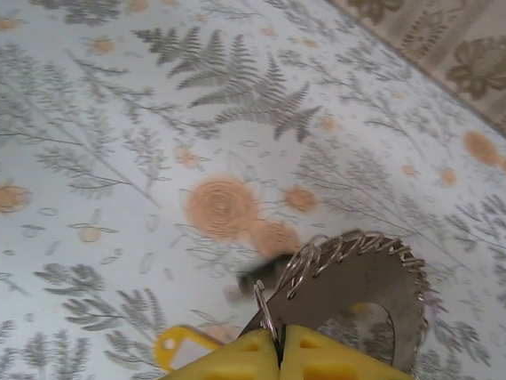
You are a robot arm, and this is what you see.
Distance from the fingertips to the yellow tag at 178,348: 4.2 inches.
